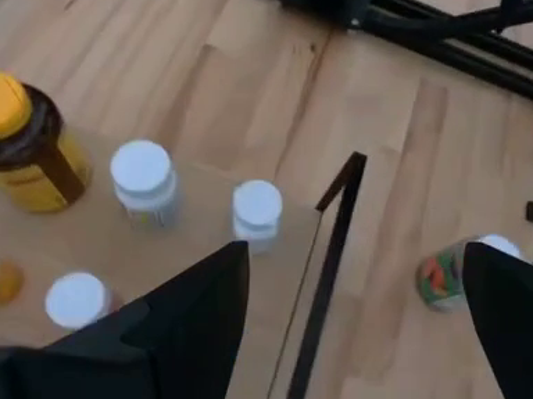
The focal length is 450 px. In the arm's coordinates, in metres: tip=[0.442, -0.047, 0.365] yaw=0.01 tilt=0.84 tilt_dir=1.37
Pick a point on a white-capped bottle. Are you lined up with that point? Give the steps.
White-capped bottle: at (256, 193)
Where the gripper would land, going straight down: (249, 371)
Gap right in the image ≈ -0.012 m
Gap up in the image ≈ 0.128 m
Image right, in the arm's axes = (cos(yaw), sin(yaw)) = (cos(0.01), sin(0.01)) = (1.000, 0.010)
Image up, in the arm's axes = (-sin(yaw), cos(yaw)) = (-0.010, 1.000)
Move = gap right × image right + gap up × image up = -0.012 × (1.000, 0.010) + 0.128 × (-0.010, 1.000) = (-0.013, 0.128) m
Goal = tip + move = (0.442, -0.047) + (-0.013, 0.128) = (0.429, 0.081) m
Length of the move = √((-0.013)² + 0.128²) = 0.129 m
Lined up (within 0.02 m)? 0.129 ≥ 0.02, so no
